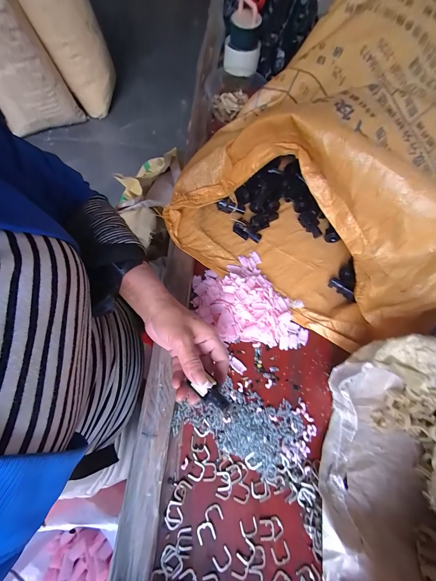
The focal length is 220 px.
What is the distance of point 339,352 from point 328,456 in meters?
0.139

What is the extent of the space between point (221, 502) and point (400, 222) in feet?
1.357

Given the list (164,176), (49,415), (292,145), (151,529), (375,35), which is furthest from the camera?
(164,176)

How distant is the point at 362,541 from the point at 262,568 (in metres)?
0.113

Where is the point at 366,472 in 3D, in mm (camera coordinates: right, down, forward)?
(189, 233, 282)

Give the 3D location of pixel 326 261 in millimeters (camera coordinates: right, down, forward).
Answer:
(191, -49, 406)

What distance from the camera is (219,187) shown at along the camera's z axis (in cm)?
38.1

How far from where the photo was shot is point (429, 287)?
0.943 feet

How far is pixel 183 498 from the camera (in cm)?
25.4

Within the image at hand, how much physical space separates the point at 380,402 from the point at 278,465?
17.0cm

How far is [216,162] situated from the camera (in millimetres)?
379

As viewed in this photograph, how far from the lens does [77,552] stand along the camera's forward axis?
0.610m

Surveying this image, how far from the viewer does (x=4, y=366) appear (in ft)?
0.435

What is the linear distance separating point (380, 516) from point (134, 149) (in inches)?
75.09

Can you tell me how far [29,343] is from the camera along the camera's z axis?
0.485 feet

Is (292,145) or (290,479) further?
(292,145)

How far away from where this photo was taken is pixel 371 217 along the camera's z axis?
12.92 inches

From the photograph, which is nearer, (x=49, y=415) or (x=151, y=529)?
(x=49, y=415)

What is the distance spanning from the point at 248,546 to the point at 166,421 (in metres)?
0.163

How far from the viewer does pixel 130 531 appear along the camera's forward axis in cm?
22.7

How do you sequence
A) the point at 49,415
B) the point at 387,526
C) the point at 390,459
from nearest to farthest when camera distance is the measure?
the point at 49,415
the point at 387,526
the point at 390,459

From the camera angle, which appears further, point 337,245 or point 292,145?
point 337,245

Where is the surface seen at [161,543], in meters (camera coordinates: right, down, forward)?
(-0.064, 0.283, 0.236)
